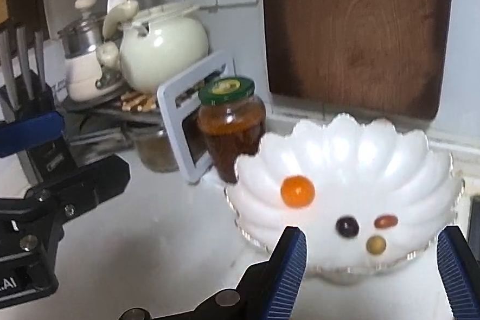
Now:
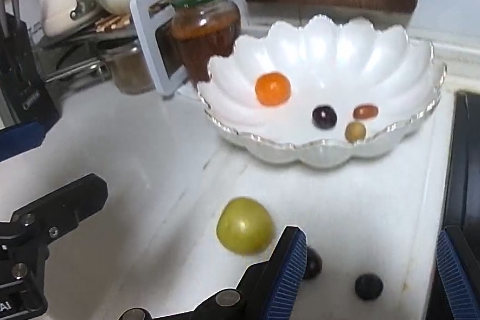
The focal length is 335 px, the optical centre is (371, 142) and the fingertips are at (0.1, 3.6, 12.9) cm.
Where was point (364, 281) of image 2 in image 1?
out of view
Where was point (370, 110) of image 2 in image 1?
[390, 220]
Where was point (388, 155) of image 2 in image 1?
[405, 269]
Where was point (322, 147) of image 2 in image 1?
[346, 273]
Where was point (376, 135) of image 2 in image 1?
[395, 249]
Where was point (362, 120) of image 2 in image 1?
[382, 231]
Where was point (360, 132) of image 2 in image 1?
[381, 246]
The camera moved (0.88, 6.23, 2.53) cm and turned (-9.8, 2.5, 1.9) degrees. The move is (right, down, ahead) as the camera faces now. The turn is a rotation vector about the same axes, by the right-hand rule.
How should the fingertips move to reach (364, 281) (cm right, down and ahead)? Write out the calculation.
In image 1: out of view, so can't triangulate
Depth ≈ 23.7 cm
Right of the camera ≈ -0.5 cm
Down from the camera ≈ 10.5 cm
Offset = (right, down, depth) − fingertips = (-0.5, 10.5, 23.7) − (0.1, 3.6, 12.9) = (-0.6, 6.9, 10.8) cm
Between the fingers? no
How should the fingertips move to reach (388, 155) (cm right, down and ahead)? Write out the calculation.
In image 1: (405, 269)
Lens distortion: too large to triangulate
Depth ≈ 35.9 cm
Right of the camera = (x − centre x) × depth ÷ focal length = (388 − 371) × 35.9 ÷ 335 = 1.8 cm
Down from the camera = (y − centre y) × depth ÷ focal length = (155 − 142) × 35.9 ÷ 335 = 1.4 cm
Offset = (right, down, depth) − fingertips = (1.8, 1.4, 35.9) − (0.1, 3.6, 12.9) = (1.7, -2.2, 23.0) cm
Between the fingers? no
